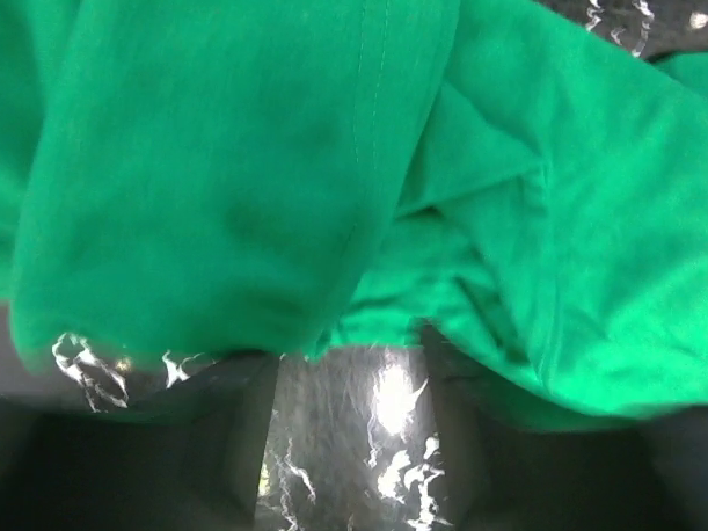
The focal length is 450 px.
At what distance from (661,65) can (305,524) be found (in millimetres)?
280

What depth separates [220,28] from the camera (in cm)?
9.4

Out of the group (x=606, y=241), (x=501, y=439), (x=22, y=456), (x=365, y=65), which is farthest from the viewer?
(x=606, y=241)

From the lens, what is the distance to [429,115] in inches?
4.93

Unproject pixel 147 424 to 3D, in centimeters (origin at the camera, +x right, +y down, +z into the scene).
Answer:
(-2.8, 2.1, 6.0)

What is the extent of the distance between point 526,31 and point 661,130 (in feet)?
0.15

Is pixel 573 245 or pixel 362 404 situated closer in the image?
pixel 573 245

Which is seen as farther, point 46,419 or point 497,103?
point 497,103

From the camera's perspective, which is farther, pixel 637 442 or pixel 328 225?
pixel 328 225

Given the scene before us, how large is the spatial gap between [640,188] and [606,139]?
0.02 metres

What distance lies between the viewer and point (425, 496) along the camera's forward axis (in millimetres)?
252

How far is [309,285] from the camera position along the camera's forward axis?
11.8 cm

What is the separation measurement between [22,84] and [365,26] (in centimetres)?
8.1

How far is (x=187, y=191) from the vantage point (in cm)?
10.0

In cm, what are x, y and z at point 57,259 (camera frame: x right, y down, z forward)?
(-6.3, -0.1, 9.6)

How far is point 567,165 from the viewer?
0.444 feet

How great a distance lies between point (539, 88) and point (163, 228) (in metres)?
0.10

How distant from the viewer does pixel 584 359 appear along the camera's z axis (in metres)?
0.16

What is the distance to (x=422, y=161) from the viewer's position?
0.422 ft

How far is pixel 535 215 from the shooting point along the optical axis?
139 millimetres

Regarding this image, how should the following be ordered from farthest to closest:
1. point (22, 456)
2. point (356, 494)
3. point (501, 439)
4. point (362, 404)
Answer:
1. point (356, 494)
2. point (362, 404)
3. point (501, 439)
4. point (22, 456)

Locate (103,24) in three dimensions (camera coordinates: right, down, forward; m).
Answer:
(-0.050, -0.048, 0.090)

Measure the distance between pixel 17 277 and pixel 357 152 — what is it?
80 mm
